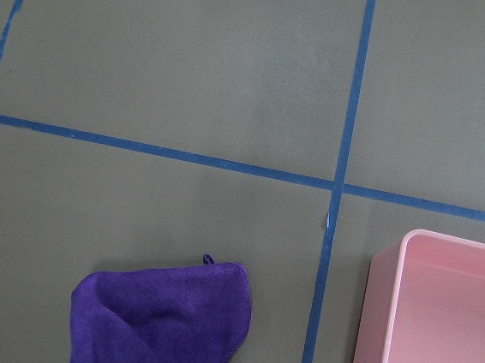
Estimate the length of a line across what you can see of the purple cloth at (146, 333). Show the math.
True size ≈ 15.8 cm
Endpoints: (71, 333), (246, 333)
Size in the image = 246 - 71 = 175 px
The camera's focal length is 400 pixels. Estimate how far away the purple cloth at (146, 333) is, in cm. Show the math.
Depth = focal length · true size / size in the image = 400 · 15.8 / 175 = 36.1 cm
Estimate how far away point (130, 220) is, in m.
0.41
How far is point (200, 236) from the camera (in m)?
0.41
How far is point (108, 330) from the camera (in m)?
0.35
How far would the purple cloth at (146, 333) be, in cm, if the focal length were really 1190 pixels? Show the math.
Depth = focal length · true size / size in the image = 1190 · 15.8 / 175 = 107.4 cm
